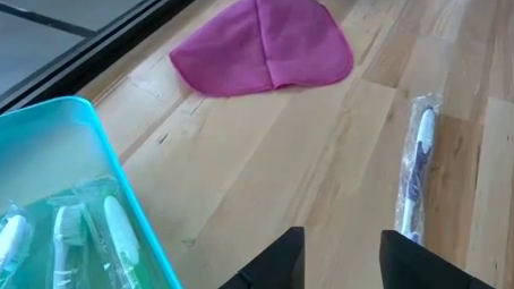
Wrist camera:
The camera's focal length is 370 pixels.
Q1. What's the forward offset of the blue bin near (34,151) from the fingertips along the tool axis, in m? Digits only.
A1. 0.146

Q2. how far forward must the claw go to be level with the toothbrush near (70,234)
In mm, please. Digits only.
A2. 114

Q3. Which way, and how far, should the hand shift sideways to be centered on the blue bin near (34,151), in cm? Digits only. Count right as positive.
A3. -20.0

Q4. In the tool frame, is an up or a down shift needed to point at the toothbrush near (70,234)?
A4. down

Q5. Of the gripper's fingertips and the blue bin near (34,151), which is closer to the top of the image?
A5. the blue bin near (34,151)

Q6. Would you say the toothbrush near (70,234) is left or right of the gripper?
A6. left

